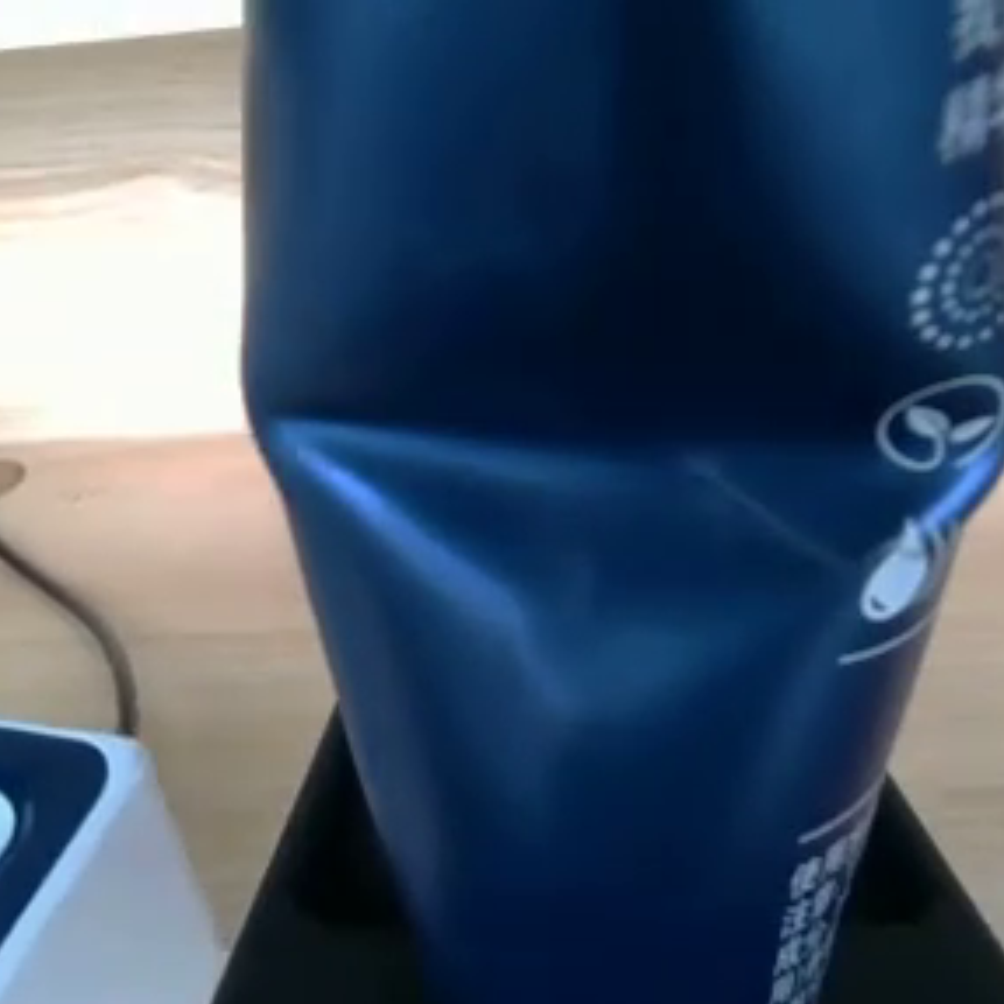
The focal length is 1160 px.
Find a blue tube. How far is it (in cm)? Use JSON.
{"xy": [638, 215], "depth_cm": 4.5}
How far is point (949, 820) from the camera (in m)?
0.26
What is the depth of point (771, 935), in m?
0.06
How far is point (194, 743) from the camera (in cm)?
32.1
